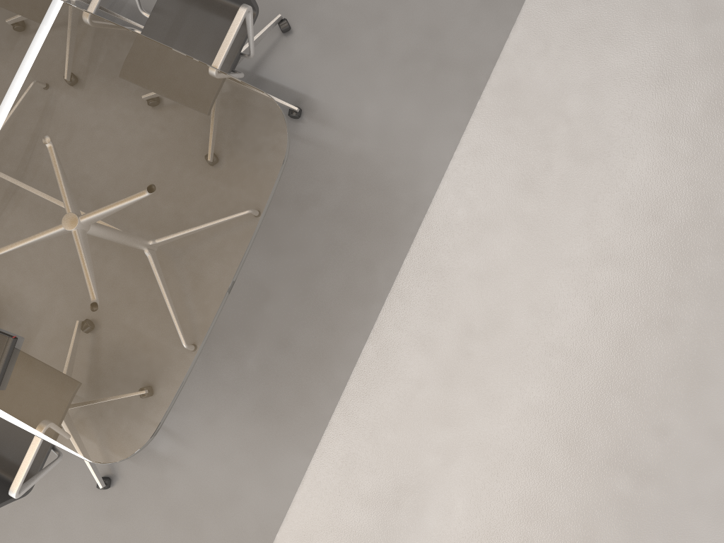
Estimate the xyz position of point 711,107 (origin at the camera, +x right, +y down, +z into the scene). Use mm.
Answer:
(1410, -663, 2529)

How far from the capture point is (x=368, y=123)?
273 centimetres

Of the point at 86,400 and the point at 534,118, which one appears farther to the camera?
the point at 534,118

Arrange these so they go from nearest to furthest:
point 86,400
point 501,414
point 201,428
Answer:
1. point 86,400
2. point 501,414
3. point 201,428

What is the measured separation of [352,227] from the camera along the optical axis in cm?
269

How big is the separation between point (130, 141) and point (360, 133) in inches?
39.7

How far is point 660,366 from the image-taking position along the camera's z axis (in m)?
2.45

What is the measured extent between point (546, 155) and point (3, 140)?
205cm

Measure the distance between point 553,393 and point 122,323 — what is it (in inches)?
64.5

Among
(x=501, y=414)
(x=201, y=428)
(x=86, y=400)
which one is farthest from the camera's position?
(x=201, y=428)

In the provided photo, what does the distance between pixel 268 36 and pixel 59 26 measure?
94 centimetres

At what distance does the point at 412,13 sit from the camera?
276 centimetres

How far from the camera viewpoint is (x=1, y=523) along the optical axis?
9.13ft

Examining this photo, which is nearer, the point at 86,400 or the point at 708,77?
the point at 86,400

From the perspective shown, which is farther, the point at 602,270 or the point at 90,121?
the point at 602,270

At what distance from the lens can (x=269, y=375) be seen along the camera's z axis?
267 cm

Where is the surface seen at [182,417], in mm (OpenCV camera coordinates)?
(-778, 631, 2712)

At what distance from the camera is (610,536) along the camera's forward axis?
241cm

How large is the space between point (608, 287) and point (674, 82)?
89cm

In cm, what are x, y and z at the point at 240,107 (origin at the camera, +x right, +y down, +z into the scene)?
(-40, -54, 205)

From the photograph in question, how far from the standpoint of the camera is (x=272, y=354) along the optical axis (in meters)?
2.68

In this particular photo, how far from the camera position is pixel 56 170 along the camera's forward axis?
2.13m

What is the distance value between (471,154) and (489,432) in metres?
1.15
